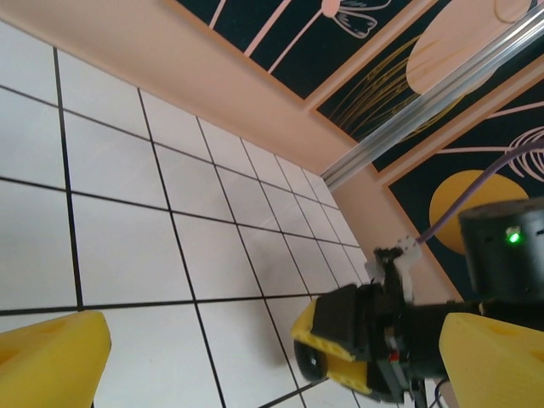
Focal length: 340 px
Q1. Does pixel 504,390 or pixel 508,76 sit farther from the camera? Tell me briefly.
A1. Measured from the camera, the farther of pixel 504,390 and pixel 508,76 is pixel 508,76.

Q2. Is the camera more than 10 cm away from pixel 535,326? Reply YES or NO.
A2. YES

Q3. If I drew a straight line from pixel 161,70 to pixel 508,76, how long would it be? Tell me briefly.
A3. The actual distance between pixel 161,70 and pixel 508,76 is close to 68.1 cm.

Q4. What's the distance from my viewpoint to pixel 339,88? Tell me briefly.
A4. Pixel 339,88 has a depth from the camera of 63.7 cm.

